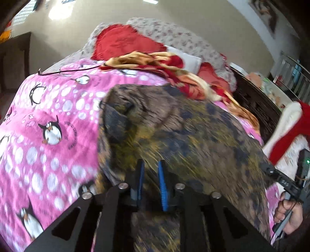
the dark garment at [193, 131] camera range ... 21.1 cm
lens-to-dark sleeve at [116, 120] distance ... 14.7 cm
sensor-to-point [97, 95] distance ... 19.0 cm
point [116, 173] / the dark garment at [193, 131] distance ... 15.4 cm
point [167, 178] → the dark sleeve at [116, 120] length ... 9.8 cm
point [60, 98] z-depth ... 16.3 cm
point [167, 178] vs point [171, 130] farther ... Point [171, 130]
